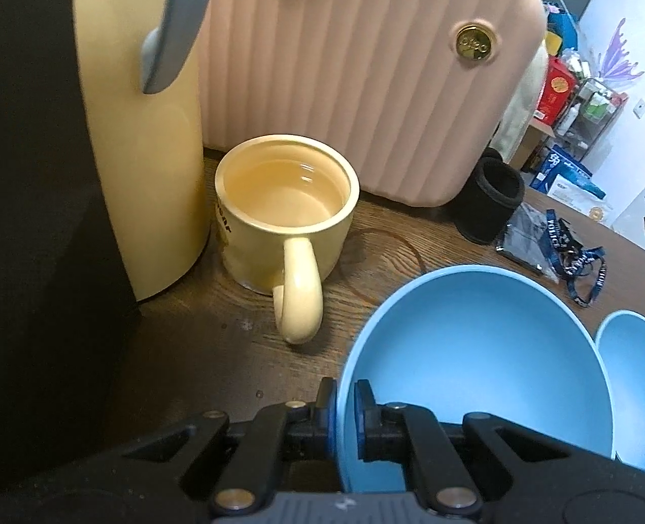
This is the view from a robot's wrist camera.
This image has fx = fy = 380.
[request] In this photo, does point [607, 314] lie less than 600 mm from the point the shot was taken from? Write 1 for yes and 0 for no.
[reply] 1
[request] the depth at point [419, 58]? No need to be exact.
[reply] 23 cm
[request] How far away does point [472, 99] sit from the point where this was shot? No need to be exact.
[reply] 24 cm
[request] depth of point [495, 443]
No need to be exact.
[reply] 7 cm
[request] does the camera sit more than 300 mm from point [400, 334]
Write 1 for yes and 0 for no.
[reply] 0
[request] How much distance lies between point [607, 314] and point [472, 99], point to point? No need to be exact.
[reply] 29 cm
